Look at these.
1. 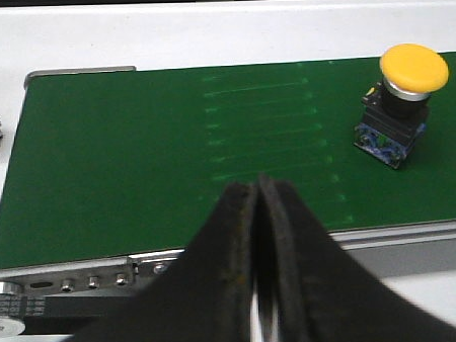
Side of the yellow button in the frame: right.
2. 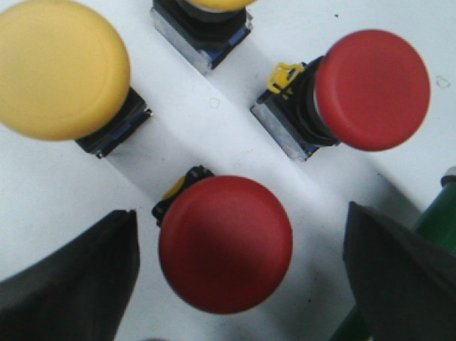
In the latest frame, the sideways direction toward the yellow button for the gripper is left.
